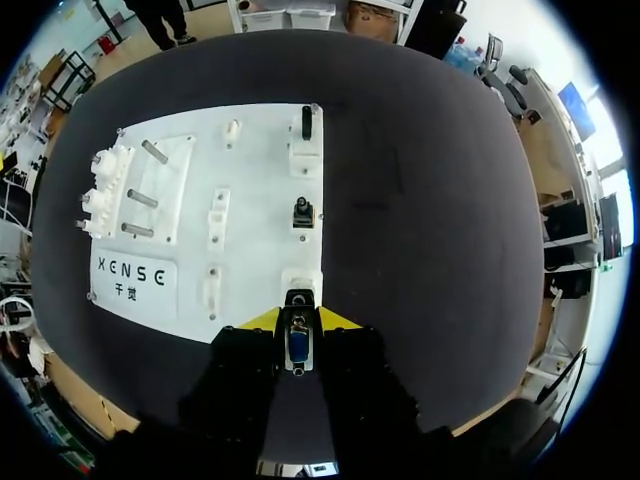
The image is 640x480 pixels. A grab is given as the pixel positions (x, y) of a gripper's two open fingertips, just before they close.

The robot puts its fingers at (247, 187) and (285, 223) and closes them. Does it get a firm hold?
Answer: No

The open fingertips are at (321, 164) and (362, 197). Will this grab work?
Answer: No

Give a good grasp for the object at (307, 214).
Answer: [[280, 216], [325, 217]]

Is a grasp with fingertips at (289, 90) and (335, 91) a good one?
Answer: No

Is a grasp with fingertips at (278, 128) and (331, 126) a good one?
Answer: Yes

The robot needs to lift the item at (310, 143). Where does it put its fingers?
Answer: [[286, 136], [325, 137]]

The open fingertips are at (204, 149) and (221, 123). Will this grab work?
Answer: No

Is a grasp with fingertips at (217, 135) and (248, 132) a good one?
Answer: Yes

